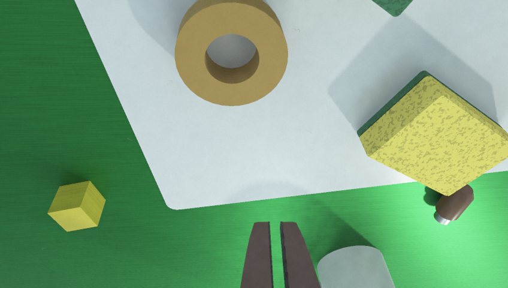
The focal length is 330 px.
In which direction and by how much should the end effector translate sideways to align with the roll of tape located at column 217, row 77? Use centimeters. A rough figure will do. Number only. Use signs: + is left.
3
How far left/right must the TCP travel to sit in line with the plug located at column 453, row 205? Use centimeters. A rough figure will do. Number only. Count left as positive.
-18
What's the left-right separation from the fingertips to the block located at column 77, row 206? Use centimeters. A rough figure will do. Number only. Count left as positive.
15
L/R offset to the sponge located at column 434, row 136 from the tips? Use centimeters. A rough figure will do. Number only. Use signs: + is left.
-12
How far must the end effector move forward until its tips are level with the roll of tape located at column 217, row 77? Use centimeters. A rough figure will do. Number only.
10
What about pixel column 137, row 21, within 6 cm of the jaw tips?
No.
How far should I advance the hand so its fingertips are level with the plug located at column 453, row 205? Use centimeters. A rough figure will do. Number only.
11
